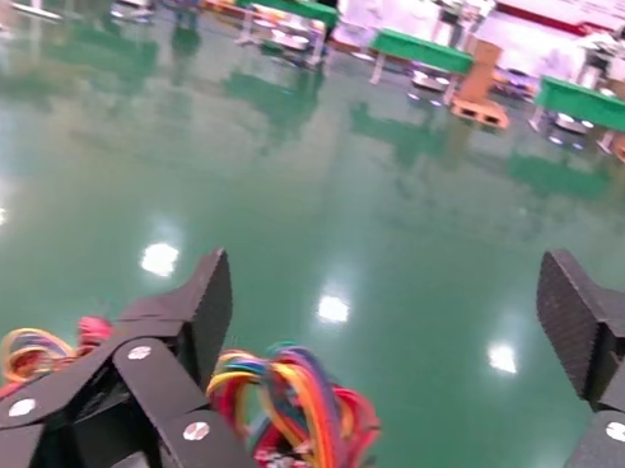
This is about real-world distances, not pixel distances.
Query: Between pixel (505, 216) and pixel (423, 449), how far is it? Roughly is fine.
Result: ~1.8 m
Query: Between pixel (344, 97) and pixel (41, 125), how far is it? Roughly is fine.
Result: ~2.1 m
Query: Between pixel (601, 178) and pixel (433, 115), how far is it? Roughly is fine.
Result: ~1.3 m
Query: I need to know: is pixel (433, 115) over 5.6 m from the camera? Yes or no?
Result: no
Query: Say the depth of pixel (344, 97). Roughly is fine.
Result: ~4.1 m
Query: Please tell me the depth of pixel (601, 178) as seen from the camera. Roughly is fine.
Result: ~3.8 m
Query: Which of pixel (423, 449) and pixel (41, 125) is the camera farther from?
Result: pixel (41, 125)
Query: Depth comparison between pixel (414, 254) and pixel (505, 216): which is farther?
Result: pixel (505, 216)
